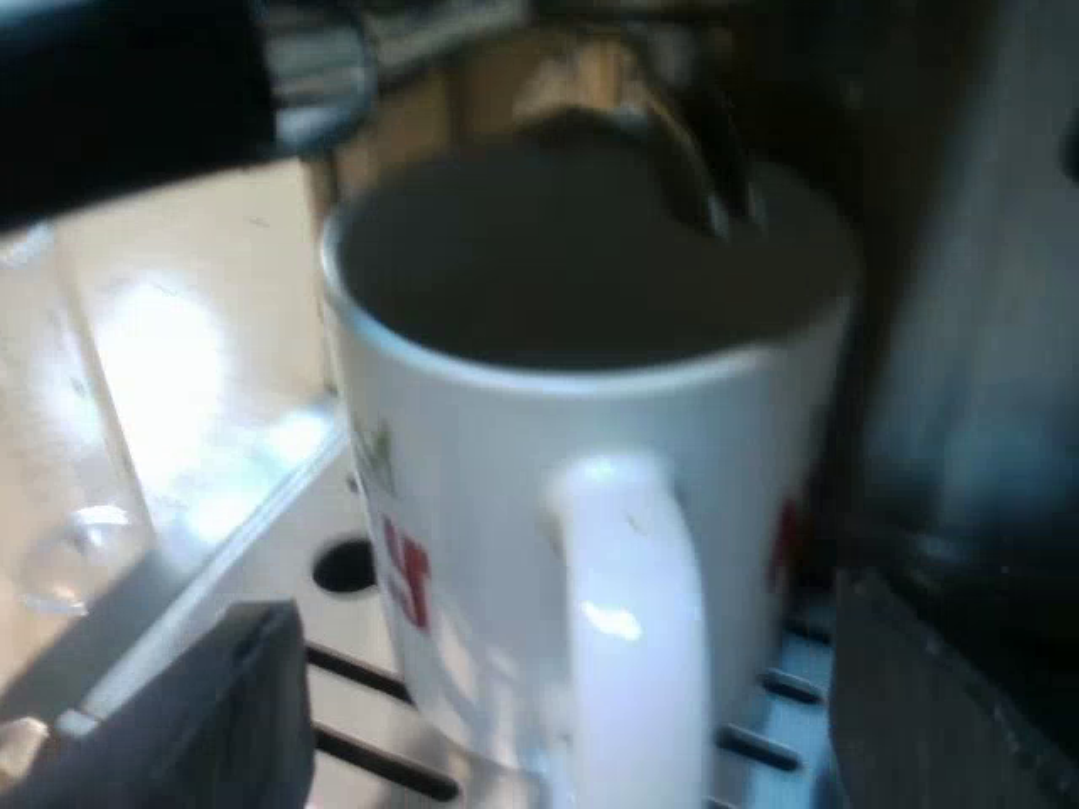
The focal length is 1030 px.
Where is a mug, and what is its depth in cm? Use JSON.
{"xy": [572, 420], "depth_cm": 13.1}
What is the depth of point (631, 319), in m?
0.140
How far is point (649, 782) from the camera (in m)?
0.116
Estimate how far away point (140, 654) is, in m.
0.213
